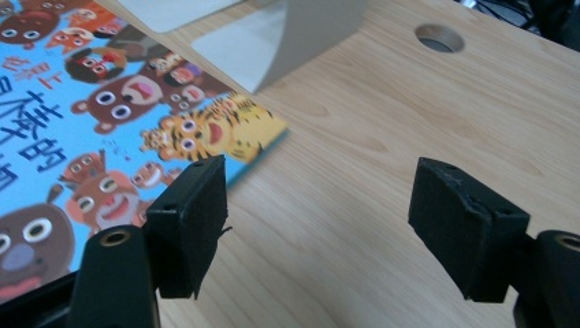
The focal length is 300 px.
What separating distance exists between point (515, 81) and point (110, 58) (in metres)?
0.340

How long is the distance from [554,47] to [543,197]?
0.665ft

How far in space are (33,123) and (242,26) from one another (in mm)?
180

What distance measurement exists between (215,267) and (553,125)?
27.7 cm

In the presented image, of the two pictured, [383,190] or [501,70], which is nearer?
[383,190]

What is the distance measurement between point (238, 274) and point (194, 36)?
0.687 ft

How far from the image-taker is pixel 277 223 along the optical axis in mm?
171

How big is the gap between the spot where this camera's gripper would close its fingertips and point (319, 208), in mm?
70

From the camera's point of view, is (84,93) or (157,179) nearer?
(157,179)

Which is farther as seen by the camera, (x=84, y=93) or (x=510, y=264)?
(x=84, y=93)

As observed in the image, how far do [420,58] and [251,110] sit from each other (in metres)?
0.173

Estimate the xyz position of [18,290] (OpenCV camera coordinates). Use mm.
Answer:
(-121, 57, 132)

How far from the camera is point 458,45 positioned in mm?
298

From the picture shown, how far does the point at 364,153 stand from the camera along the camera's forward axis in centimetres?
20.5

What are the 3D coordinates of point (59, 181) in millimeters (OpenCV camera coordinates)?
(-127, 10, 163)

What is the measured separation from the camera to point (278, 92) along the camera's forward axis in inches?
9.09

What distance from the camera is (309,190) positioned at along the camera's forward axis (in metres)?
0.185

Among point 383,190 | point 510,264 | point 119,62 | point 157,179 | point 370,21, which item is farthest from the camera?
point 370,21

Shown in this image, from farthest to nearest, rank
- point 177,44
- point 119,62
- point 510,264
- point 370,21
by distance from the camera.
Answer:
point 370,21
point 177,44
point 119,62
point 510,264

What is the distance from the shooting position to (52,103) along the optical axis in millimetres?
193

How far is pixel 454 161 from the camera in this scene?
0.680 ft

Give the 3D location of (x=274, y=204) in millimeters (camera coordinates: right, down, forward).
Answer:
(-9, 24, 178)

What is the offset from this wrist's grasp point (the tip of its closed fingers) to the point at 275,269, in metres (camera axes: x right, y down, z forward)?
(-0.016, 0.050, 0.045)

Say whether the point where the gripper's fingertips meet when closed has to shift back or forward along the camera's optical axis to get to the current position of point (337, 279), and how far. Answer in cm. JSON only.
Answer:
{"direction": "forward", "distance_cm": 4.5}

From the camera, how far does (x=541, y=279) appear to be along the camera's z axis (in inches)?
2.38

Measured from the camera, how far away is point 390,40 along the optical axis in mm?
284

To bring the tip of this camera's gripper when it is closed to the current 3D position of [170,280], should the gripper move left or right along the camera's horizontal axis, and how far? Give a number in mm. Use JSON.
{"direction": "left", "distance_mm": 38}
